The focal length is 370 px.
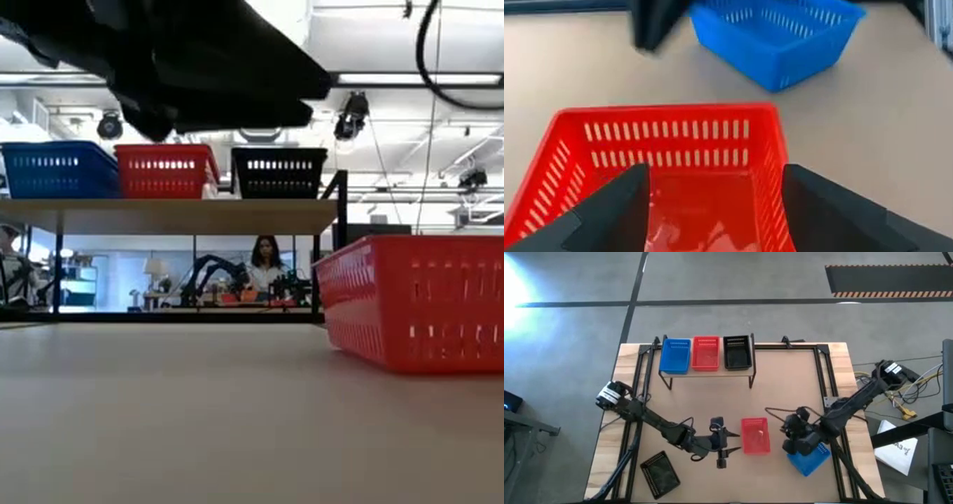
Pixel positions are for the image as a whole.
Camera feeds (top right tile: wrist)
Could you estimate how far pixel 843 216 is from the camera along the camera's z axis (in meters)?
0.076

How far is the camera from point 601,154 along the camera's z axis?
26.1cm

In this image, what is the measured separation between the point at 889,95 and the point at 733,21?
18.7cm

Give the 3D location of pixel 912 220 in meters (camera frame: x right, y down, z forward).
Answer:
(0.118, 0.060, 0.253)

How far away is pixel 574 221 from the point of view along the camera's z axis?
0.220 ft

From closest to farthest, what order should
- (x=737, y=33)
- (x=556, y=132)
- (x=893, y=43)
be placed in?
1. (x=556, y=132)
2. (x=737, y=33)
3. (x=893, y=43)

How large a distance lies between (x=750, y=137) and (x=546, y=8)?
0.395m

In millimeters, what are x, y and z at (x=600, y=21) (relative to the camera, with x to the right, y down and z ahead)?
(-169, -139, 464)

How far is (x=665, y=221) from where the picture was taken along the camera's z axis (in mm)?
243

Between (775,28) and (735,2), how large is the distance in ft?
0.183

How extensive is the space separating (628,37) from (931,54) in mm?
330

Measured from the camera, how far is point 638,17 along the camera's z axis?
10.35 inches

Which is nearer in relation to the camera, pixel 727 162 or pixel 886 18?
pixel 727 162

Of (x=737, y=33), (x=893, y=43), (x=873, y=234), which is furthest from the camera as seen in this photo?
(x=893, y=43)

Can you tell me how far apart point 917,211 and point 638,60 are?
29.1 cm

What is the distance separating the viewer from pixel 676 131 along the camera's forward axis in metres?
0.253

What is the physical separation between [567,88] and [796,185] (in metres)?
0.321

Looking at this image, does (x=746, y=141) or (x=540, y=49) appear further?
(x=540, y=49)

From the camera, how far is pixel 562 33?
44.2cm

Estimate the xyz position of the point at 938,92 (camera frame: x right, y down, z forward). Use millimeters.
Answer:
(187, -31, 351)

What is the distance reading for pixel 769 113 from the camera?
0.789 ft

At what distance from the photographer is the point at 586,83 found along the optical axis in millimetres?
363

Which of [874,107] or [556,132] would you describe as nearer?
[556,132]
